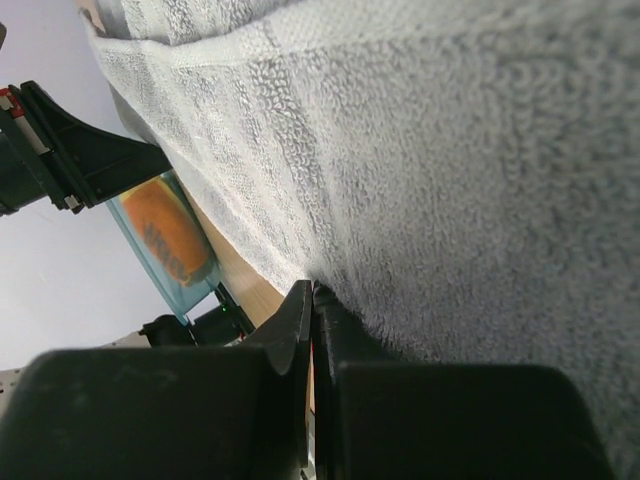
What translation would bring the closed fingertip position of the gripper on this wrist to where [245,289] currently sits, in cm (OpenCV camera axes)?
(-8.3, 3.8, 29.3)

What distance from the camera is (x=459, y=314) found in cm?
8.3

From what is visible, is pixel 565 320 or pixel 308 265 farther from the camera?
pixel 308 265

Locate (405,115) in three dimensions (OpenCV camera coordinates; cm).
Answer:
(1.5, -2.2, 7.0)

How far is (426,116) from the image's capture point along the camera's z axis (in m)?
0.066

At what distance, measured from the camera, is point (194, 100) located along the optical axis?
167mm

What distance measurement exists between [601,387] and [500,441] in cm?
4.4

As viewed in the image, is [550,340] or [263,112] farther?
[263,112]

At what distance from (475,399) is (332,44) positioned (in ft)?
0.227

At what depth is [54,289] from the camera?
0.764 metres

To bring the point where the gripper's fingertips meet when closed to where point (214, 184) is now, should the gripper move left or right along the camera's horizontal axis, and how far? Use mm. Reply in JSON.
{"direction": "left", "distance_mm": 53}

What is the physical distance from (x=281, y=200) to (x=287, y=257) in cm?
3.0

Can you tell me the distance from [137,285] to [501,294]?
2.969ft

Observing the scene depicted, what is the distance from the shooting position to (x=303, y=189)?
4.64 inches

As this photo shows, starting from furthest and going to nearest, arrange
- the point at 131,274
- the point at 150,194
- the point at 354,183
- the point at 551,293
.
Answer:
the point at 131,274 > the point at 150,194 > the point at 354,183 > the point at 551,293

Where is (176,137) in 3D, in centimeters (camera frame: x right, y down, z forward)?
(-8.1, -5.7, 21.7)

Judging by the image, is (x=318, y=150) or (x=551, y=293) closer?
(x=551, y=293)

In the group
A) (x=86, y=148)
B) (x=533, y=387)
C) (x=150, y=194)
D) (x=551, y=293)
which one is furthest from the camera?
(x=150, y=194)

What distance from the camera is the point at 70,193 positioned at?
12.27 inches

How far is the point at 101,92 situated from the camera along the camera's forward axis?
0.662m

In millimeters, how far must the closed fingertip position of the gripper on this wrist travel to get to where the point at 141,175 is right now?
260

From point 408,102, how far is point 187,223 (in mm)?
471

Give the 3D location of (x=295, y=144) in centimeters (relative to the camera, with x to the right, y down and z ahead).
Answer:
(-0.7, -2.7, 11.0)

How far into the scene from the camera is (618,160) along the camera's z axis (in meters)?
0.046

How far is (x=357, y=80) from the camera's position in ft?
0.249

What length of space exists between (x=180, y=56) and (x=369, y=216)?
117 mm

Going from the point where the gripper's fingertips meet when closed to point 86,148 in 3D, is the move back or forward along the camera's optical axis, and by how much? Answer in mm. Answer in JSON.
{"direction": "forward", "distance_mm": 169}
